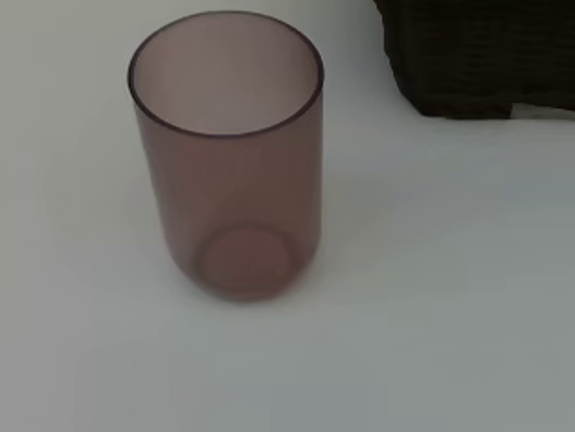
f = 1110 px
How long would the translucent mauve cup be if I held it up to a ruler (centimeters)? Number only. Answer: 11.1
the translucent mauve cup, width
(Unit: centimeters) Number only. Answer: 6.3
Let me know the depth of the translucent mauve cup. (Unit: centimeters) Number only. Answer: 43.7
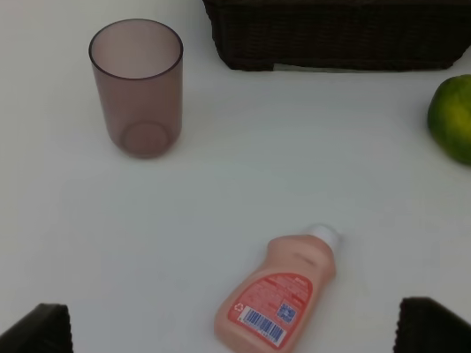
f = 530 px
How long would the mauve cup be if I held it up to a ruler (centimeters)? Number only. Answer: 11.1
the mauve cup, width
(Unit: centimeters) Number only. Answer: 6.3
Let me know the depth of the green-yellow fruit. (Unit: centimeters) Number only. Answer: 45.0
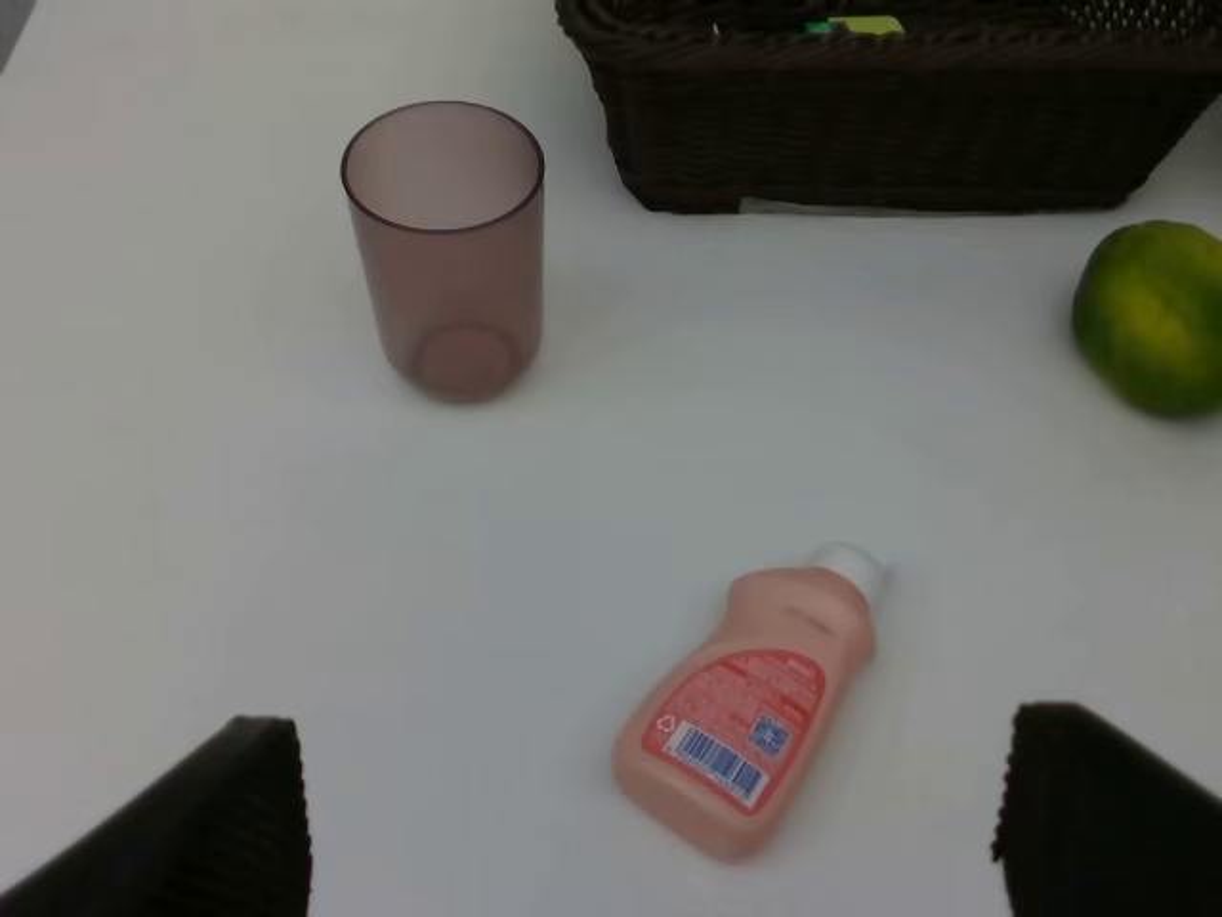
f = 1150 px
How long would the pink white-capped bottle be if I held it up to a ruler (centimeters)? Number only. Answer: 11.5
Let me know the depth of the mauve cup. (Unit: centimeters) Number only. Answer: 43.8
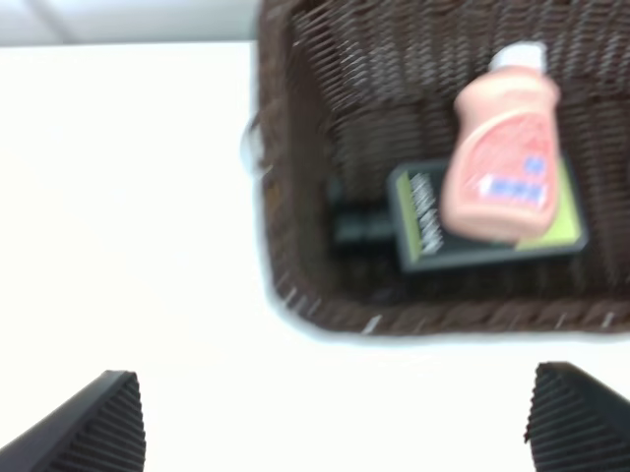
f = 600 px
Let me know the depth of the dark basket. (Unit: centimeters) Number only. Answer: 39.6
